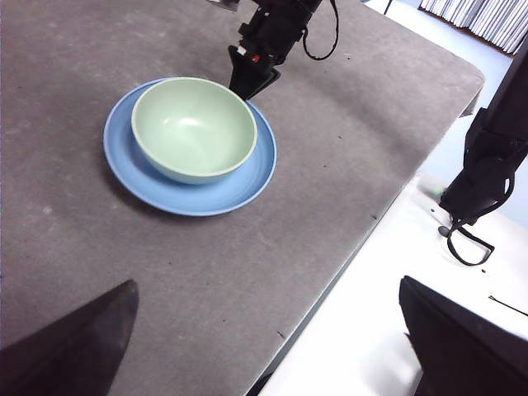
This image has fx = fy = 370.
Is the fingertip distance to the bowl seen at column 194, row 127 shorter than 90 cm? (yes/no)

Yes.

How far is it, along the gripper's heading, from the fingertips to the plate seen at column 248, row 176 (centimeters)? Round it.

36 cm.

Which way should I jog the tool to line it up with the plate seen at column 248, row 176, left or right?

Left, I think.

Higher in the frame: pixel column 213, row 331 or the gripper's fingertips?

The gripper's fingertips are higher in the frame.

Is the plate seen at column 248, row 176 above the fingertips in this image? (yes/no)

Yes.

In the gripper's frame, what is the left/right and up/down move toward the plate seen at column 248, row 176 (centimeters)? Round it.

Go 3 cm to the left and 7 cm down.

